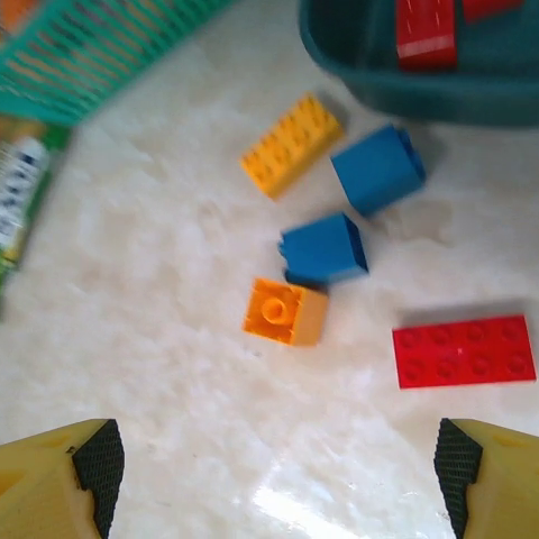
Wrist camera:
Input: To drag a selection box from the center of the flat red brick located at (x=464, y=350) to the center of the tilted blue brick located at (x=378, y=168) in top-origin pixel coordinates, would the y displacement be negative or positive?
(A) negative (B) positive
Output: A
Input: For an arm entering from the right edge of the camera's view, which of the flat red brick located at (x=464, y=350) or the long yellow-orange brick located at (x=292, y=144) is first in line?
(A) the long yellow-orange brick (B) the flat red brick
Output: B
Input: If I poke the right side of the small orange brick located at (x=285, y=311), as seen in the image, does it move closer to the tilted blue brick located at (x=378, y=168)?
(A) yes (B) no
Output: B
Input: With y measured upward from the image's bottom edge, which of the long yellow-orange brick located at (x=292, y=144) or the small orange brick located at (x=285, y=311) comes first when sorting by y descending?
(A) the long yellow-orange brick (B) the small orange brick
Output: A
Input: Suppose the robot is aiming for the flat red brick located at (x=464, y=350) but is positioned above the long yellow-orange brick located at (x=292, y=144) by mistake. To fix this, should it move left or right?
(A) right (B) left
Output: A
